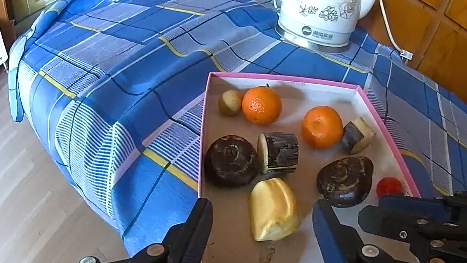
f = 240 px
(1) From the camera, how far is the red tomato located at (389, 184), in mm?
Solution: 195 millimetres
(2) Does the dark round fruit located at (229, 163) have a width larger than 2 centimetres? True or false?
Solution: true
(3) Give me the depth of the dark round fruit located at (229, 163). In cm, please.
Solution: 18.1 centimetres
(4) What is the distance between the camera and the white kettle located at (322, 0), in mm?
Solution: 341 millimetres
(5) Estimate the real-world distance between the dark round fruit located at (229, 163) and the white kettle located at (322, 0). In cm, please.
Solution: 32.4 centimetres
